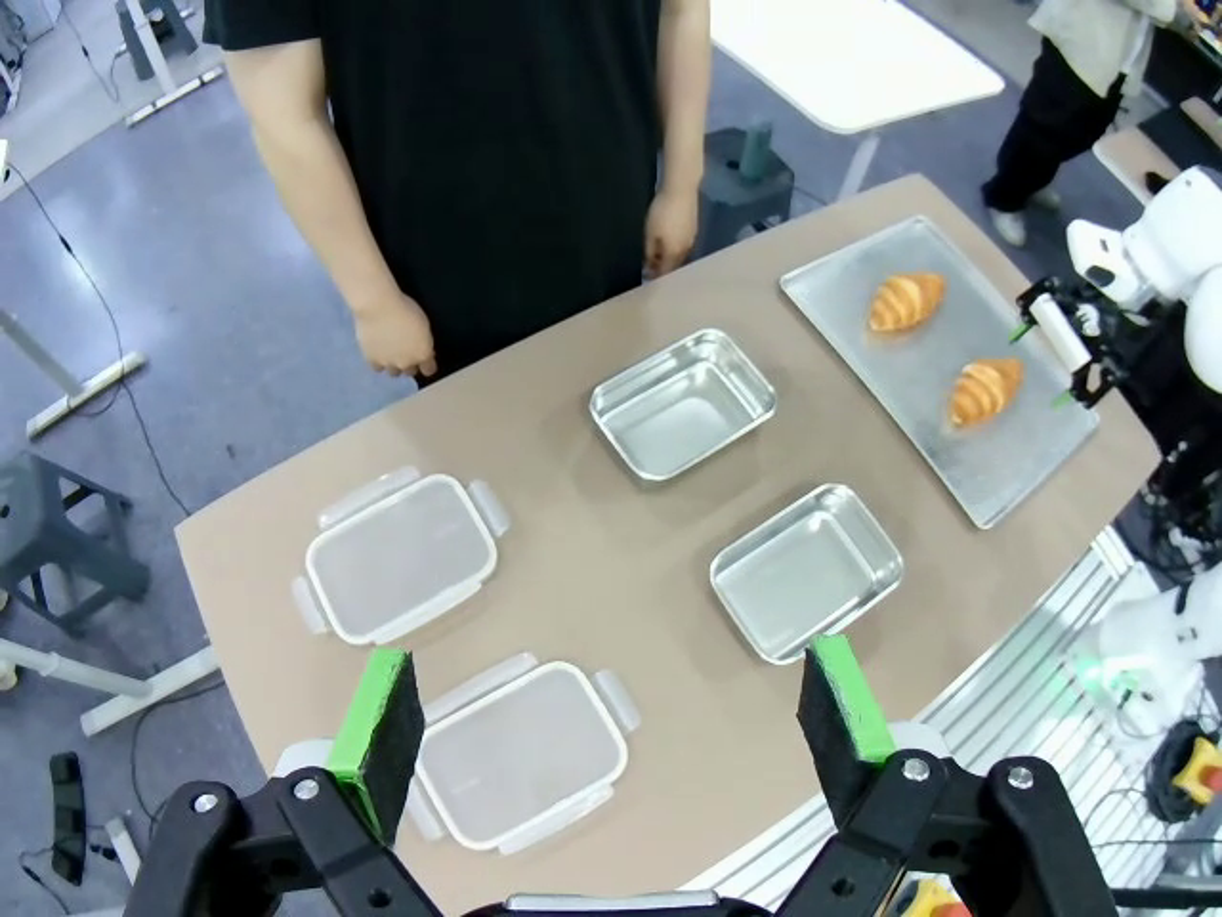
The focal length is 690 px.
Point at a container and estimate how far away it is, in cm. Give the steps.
Location: (697, 396)
Endpoints: (614, 446), (748, 362)
Size in pixels = √((748 − 614)² + (446 − 362)²) = 158 px
Physical size ≈ 17.8 cm
Depth = focal length × physical size ÷ size in pixels = 690 × 17.8 ÷ 158 = 77.7 cm
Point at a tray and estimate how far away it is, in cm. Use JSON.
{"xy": [990, 467], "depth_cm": 77.2}
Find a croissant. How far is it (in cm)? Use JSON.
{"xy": [905, 300], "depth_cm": 81.6}
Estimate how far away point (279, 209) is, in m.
2.047
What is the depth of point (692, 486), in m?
0.744
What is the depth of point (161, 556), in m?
1.574
